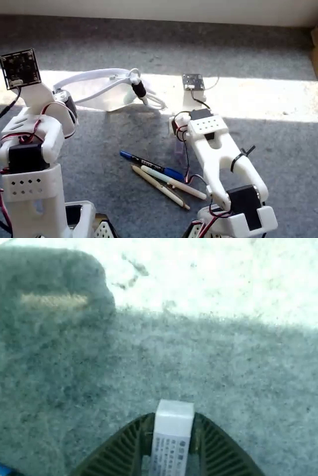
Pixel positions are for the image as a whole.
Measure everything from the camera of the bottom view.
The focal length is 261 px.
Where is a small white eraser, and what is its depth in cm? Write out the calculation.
Pixel: (168, 455)
Edges: (151, 454), (186, 459)
Size in the image = sqrt((186 - 151)^2 + (459 - 454)^2) = 35 px
Physical size ≈ 1.6 cm
Distance from the camera = focal length * physical size / size in the image = 261 * 1.6 / 35 = 11.9 cm
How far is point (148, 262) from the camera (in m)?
0.137
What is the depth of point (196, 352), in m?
0.141
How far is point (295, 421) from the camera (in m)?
0.141
